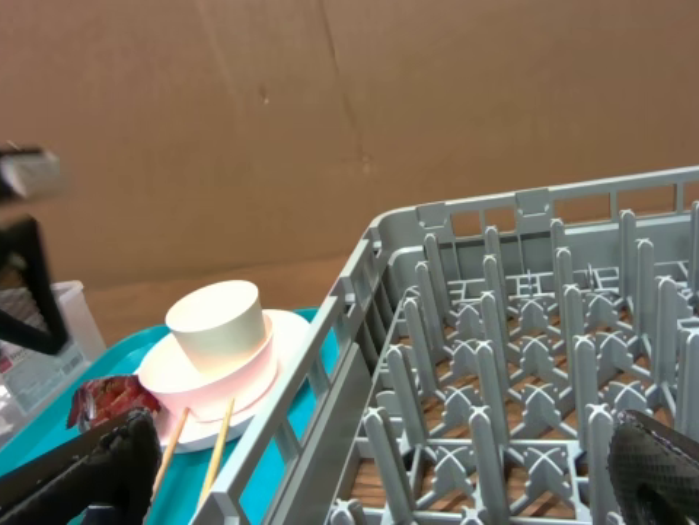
real distance the point at x=431, y=479 to the point at x=278, y=51 ... 48.4 cm
sensor-to-point at x=290, y=346 distance ... 43.5 cm
the point at x=578, y=40 depth beyond the point at x=673, y=358 ... 18.2 cm
the point at x=309, y=156 camera distance ... 60.7 cm
range the point at x=366, y=401 to the point at x=673, y=358 ... 21.1 cm
range to the point at x=366, y=401 ... 35.8 cm
depth at the point at x=431, y=479 ... 28.7 cm
